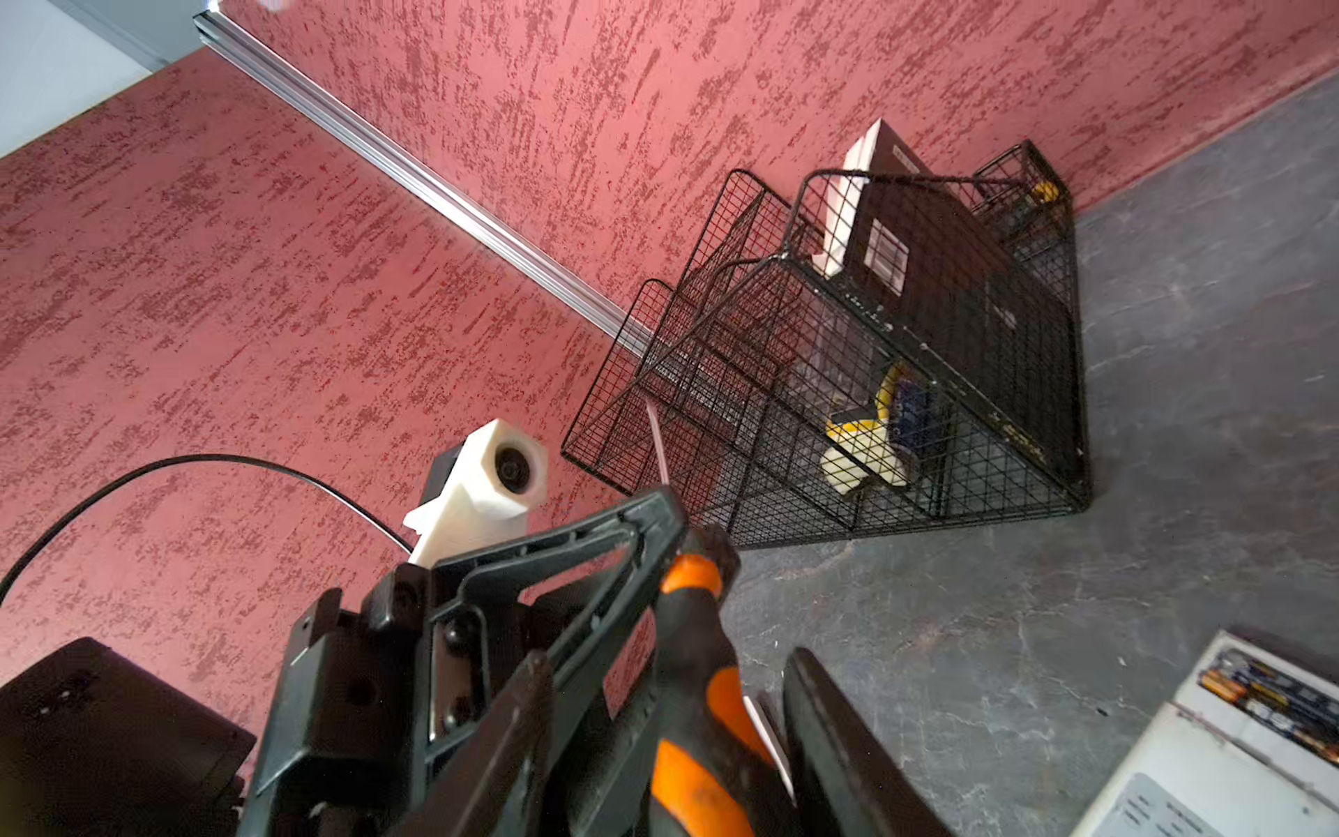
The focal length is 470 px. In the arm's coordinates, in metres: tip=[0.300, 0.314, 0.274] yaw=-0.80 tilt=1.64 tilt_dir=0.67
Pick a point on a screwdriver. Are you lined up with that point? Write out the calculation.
Screwdriver: at (695, 725)
Going straight down, the gripper lands at: (671, 683)
Offset right in the picture ≈ 0.003 m
Offset up in the picture ≈ -0.008 m
Picture right, in the arm's axes = (cos(yaw), sin(yaw)) = (cos(-0.80), sin(-0.80)) = (0.697, -0.717)
Picture up, in the arm's axes = (-sin(yaw), cos(yaw)) = (0.717, 0.697)
Move = offset right * picture right + offset up * picture up = 0.003 * (0.697, -0.717) + (-0.008) * (0.717, 0.697) = (-0.004, -0.008) m
Target = tip + move = (0.300, 0.314) + (-0.004, -0.008) = (0.296, 0.306) m
Length of the move = sqrt((-0.004)^2 + (-0.008)^2) = 0.009 m
Lined up (within 0.02 m)? 0.009 < 0.02, so yes
